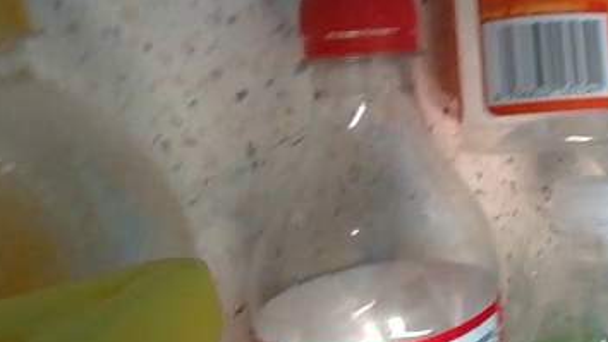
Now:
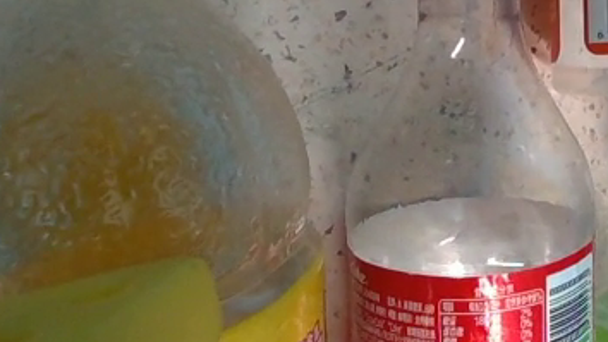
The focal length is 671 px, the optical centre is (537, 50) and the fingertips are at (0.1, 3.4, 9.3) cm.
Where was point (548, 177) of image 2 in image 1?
[455, 239]
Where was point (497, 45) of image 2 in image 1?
[398, 114]
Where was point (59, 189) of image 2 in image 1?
out of view
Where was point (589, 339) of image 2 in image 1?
out of view
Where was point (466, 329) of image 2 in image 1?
out of view
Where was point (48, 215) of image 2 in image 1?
out of view
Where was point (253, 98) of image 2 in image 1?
[125, 195]
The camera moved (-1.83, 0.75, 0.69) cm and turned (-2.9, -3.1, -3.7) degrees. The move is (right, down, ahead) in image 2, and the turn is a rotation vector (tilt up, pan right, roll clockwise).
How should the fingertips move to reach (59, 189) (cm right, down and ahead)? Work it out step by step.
Match in image 1: out of view, so can't triangulate
Depth by eye: about 9.3 cm
Right of the camera = (x - centre x) * depth / focal length = (59 - 537) * 9.3 / 671 = -6.6 cm
Down from the camera = (y - centre y) * depth / focal length = (189 - 50) * 9.3 / 671 = 1.9 cm
From the fingertips = (right, down, depth) - fingertips = (-6.6, 1.9, 9.3) - (0.1, 3.4, 9.3) = (-6.7, -1.5, 0.0) cm
Would the fingertips close on that exact spot? no
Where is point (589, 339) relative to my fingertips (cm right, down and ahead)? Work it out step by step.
Match in image 1: out of view, so can't triangulate
Depth by eye: about 16.1 cm
Right of the camera = (x - centre x) * depth / focal length = (589 - 537) * 16.1 / 671 = 1.2 cm
Down from the camera = (y - centre y) * depth / focal length = (339 - 50) * 16.1 / 671 = 6.9 cm
From the fingertips = (right, down, depth) - fingertips = (1.2, 6.9, 16.1) - (0.1, 3.4, 9.3) = (1.1, 3.5, 6.8) cm
Would the fingertips close on that exact spot? no
